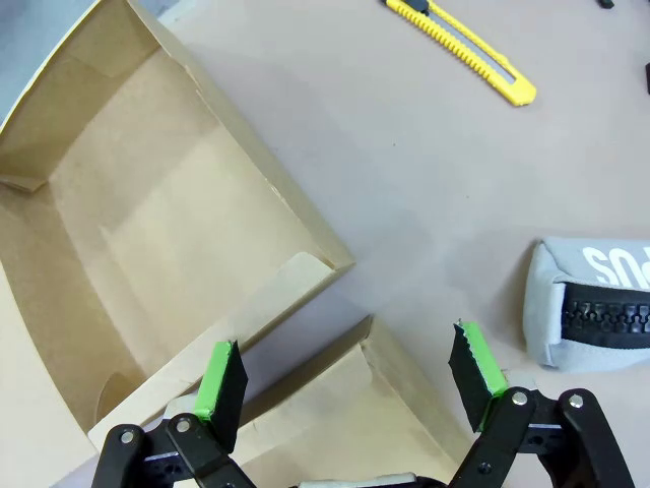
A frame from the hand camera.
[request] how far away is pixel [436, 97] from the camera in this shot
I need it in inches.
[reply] 9.2 inches.
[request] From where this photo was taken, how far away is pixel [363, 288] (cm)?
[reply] 23.4 centimetres.
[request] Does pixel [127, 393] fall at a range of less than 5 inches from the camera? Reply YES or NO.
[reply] NO.
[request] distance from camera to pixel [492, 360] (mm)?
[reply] 113 millimetres.
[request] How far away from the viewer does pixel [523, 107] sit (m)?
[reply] 0.225 metres.
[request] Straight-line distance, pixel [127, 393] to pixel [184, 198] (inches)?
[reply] 5.8 inches.
